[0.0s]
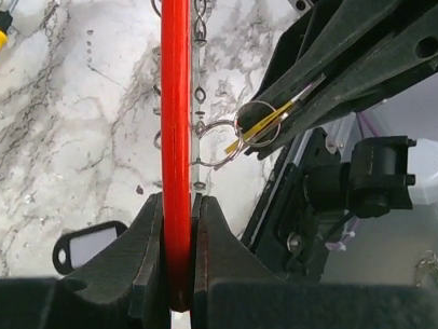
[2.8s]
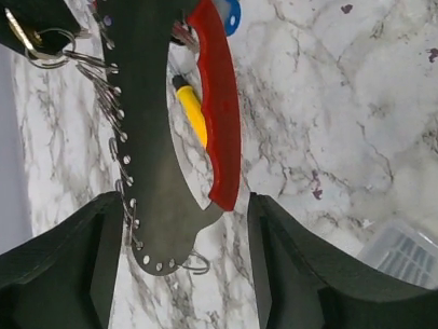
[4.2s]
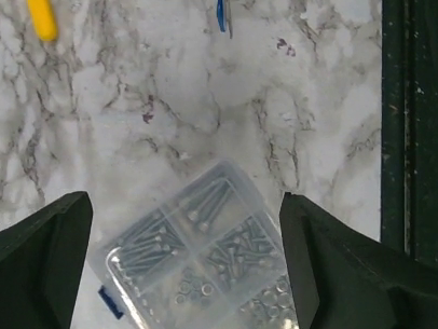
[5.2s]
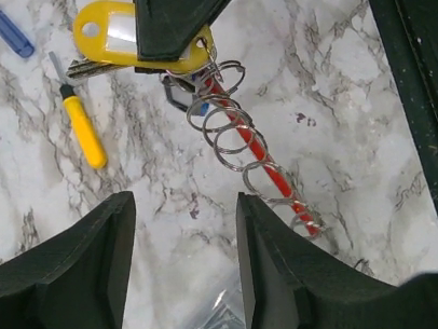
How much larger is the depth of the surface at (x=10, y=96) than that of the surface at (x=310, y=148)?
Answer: 6.3 cm
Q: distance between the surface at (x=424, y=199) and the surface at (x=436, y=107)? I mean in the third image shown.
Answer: 8.5 cm
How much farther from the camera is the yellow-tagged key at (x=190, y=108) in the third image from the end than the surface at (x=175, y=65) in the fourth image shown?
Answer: 28.2 cm
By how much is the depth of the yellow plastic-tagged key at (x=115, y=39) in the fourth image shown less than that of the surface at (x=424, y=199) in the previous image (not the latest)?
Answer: 24.6 cm
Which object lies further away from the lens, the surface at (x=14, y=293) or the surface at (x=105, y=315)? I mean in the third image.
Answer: The surface at (x=105, y=315)
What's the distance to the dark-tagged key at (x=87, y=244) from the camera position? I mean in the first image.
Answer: 35.6 cm
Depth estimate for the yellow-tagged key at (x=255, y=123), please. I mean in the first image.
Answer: 17.5 cm
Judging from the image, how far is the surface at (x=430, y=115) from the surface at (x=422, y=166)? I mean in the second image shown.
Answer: 3.6 cm
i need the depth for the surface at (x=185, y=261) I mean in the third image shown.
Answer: 35.5 cm
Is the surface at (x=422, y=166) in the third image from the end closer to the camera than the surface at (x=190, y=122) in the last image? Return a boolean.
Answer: True
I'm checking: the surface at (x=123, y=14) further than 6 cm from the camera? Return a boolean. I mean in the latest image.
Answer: True
